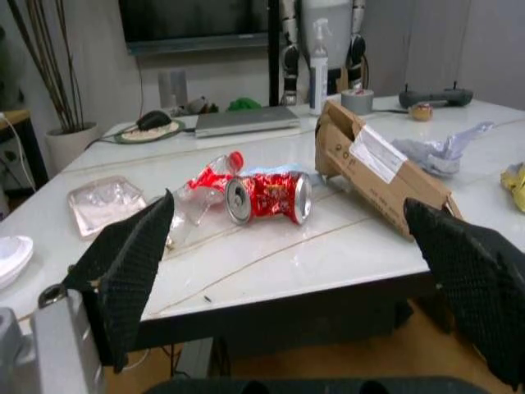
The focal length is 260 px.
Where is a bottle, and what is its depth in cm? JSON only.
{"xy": [203, 192], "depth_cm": 42.1}
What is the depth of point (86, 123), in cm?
230.6
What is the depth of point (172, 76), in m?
1.945
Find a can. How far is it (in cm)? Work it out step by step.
Pixel: (261, 194)
Opposite edges: (225, 198), (312, 198)
Apparent span = 312 - 225 = 87 px
Actual span ~ 13.2 cm
Distance = focal length * actual span / apparent span = 260 * 13.2 / 87 = 39.4 cm
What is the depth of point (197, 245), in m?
0.371
